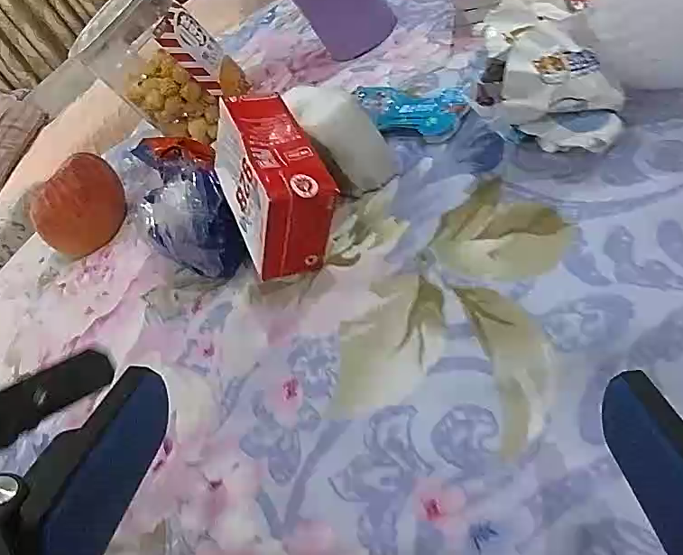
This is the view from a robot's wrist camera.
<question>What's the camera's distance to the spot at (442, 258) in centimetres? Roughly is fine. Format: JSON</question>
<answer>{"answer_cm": 21}</answer>
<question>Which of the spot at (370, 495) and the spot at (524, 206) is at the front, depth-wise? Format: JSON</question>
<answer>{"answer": "spot at (370, 495)"}</answer>
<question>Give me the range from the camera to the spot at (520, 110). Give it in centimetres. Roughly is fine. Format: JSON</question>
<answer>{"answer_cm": 18}</answer>
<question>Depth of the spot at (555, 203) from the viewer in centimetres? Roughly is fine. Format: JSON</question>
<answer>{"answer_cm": 20}</answer>
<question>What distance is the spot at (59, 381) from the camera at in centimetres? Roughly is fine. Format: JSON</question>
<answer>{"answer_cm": 20}</answer>
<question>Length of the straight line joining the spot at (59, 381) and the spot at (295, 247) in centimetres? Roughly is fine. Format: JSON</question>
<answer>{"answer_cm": 12}</answer>
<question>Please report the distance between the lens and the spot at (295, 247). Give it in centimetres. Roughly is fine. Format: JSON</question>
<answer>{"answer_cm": 24}</answer>
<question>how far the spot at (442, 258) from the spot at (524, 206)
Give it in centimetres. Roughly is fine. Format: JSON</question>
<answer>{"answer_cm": 4}</answer>
